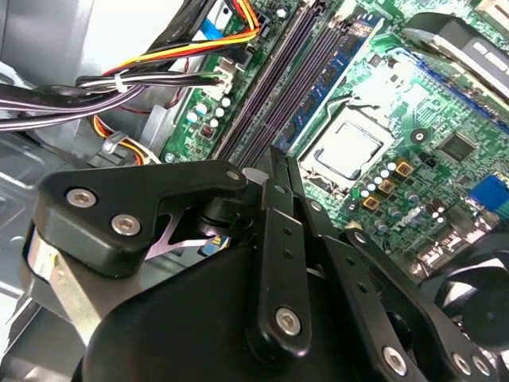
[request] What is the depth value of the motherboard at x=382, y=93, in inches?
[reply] 8.4 in.
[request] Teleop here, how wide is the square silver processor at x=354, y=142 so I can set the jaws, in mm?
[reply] 55 mm.
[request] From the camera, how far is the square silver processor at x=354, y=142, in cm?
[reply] 22.8 cm.
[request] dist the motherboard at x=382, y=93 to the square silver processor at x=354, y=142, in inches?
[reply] 1.5 in.
